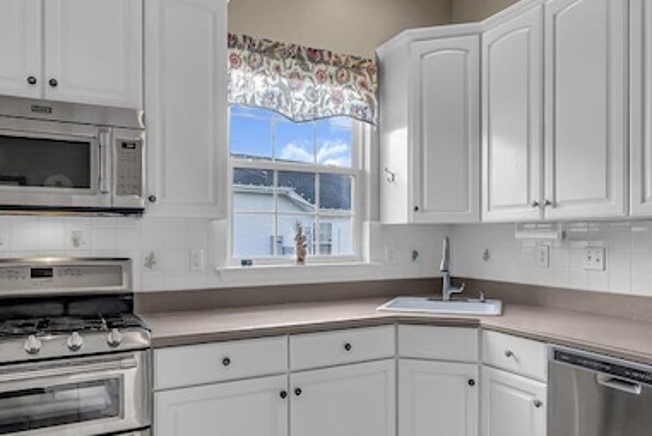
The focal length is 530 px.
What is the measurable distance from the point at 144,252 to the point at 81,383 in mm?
801

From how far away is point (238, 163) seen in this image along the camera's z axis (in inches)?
115

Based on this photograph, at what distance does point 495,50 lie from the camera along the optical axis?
8.77 feet

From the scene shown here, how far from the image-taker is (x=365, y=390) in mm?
2416

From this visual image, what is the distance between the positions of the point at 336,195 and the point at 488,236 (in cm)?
95

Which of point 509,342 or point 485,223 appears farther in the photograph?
point 485,223

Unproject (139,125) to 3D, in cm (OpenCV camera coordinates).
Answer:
(-78, -38, 227)

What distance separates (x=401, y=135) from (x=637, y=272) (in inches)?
54.1

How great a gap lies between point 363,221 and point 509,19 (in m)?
1.36

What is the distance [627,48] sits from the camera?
6.66 ft

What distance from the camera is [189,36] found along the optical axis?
2.41 meters

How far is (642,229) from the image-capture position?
7.56 ft

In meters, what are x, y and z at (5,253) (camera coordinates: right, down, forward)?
(-1.36, 0.16, 2.31)

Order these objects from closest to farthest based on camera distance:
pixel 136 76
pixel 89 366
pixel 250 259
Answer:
pixel 89 366 → pixel 136 76 → pixel 250 259

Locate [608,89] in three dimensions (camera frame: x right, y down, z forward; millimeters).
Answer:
(1137, -514, 2104)

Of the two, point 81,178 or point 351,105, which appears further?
point 351,105

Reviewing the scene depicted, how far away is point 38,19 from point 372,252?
2.02 metres

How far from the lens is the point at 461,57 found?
280 centimetres

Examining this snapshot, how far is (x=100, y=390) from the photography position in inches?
76.0

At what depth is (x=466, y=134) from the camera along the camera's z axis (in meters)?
2.81

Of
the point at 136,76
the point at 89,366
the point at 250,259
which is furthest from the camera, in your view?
the point at 250,259

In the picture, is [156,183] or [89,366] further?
[156,183]

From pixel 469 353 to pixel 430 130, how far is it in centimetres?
120
